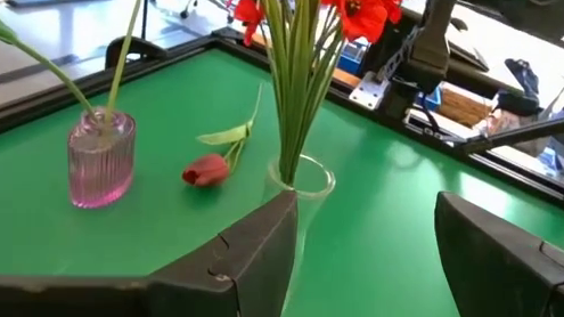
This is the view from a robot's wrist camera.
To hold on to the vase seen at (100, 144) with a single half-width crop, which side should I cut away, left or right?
Right.
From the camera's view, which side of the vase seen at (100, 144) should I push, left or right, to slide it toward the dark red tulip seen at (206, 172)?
Left.
